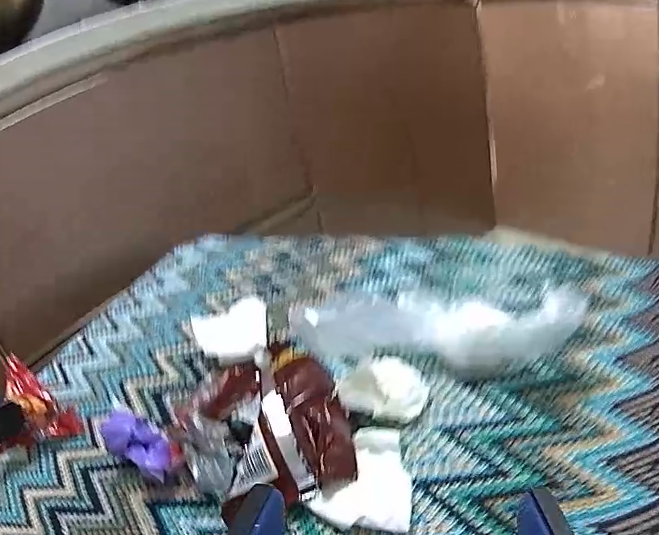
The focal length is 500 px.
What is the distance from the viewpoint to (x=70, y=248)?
60.8cm

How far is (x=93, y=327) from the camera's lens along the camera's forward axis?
0.519 m

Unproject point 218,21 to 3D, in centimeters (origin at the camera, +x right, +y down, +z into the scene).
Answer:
(-17.5, -37.6, 67.5)

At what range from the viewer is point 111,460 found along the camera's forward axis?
327 millimetres

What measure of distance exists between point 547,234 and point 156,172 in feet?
3.260

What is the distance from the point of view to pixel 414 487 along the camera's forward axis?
251 millimetres

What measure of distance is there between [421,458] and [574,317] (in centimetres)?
12.2

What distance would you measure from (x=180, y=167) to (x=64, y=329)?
10.97 inches

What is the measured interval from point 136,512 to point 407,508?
17.9 cm

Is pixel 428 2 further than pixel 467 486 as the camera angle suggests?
Yes

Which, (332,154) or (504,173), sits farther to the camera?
(504,173)

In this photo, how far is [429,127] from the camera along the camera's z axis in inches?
41.89

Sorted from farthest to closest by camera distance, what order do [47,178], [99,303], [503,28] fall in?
[503,28] > [99,303] > [47,178]

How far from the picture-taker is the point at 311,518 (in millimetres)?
248

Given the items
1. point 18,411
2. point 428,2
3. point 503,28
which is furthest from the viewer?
point 503,28

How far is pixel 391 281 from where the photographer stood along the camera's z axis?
44.6 centimetres

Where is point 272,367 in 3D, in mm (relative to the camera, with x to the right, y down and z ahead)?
(-37, 64, 316)

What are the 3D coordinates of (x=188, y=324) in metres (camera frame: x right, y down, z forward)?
(-0.139, 0.051, 0.471)

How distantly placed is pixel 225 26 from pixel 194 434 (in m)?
0.623

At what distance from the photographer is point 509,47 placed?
1066 mm

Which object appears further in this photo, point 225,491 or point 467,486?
point 225,491

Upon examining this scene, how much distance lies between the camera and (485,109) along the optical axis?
119.3 centimetres

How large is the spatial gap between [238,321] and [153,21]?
0.466m
